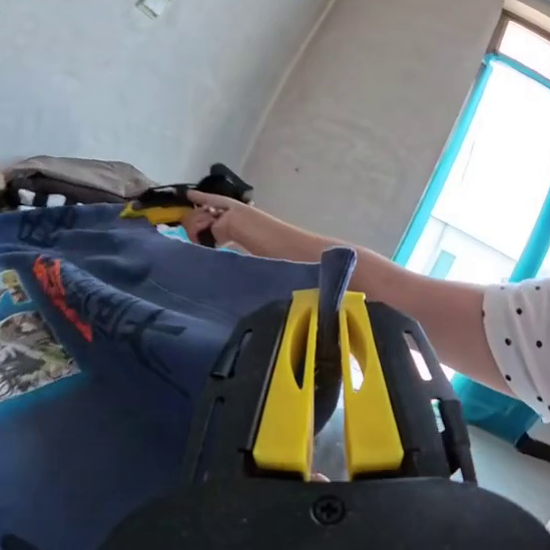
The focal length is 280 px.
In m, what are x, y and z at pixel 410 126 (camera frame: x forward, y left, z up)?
(1.250, -0.674, 0.796)

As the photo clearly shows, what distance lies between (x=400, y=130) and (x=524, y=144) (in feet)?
2.720

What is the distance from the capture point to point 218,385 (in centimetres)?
8.0

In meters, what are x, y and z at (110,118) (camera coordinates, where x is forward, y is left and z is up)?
(0.881, 0.631, 0.562)

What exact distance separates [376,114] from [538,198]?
1113 millimetres

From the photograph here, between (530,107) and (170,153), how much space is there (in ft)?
6.768

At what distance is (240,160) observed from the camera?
1.635 metres

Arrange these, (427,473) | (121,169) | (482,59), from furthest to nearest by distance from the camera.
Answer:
(482,59) → (121,169) → (427,473)

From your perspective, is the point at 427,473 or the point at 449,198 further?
the point at 449,198

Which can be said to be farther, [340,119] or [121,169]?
[340,119]

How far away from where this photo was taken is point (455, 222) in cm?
142.3

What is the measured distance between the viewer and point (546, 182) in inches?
43.87

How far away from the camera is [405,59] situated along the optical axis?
3.938 ft

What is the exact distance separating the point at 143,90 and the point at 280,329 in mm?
1216

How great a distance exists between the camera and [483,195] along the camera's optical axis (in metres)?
1.319

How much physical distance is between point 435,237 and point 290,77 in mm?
1323

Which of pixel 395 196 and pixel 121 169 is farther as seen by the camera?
pixel 395 196

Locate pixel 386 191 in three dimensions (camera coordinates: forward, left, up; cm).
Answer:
(134.8, -56.3, 44.0)

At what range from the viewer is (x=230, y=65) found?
3.813ft

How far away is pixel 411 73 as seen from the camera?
47.29 inches

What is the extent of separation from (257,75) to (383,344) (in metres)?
1.671

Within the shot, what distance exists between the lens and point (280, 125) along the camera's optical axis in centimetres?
153.5

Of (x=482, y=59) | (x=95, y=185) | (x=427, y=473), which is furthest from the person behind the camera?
(x=482, y=59)
